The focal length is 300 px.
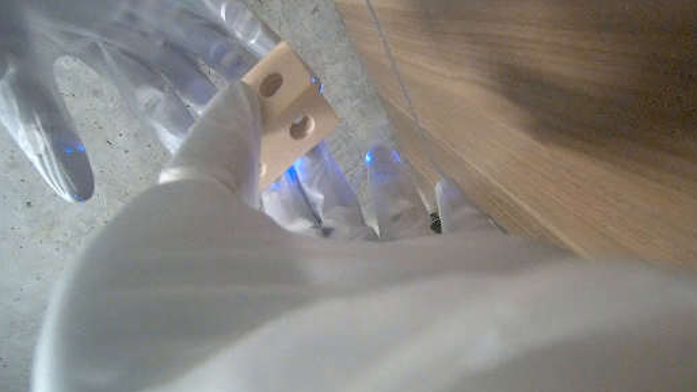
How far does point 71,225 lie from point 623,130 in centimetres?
89.4

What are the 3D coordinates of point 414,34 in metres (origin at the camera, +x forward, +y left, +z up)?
(0.315, -0.066, 0.148)

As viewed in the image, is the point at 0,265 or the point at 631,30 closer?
the point at 631,30

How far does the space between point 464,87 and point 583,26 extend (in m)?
0.138

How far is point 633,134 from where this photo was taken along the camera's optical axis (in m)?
0.139

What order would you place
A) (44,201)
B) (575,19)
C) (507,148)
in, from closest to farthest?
(575,19), (507,148), (44,201)

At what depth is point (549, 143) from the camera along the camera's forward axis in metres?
0.201

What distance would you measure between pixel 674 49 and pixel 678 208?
0.227 ft

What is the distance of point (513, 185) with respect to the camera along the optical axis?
282mm

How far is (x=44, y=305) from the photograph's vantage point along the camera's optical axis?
71.9cm

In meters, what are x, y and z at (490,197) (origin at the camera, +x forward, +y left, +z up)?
(0.353, -0.166, -0.002)

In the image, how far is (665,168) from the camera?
133 mm

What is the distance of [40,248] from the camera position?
65.7cm

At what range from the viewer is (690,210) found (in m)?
0.131

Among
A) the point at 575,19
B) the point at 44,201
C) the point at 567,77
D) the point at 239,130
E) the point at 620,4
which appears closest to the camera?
the point at 239,130

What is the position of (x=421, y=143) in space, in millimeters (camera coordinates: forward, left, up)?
(531, -126, 83)

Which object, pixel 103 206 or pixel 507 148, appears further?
pixel 103 206

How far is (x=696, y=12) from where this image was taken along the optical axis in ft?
0.322

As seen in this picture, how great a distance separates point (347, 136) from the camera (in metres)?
0.728

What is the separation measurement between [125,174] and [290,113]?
67.9 cm

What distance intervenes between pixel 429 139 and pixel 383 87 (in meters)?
0.165

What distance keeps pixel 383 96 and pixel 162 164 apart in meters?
0.482

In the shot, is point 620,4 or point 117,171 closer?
point 620,4
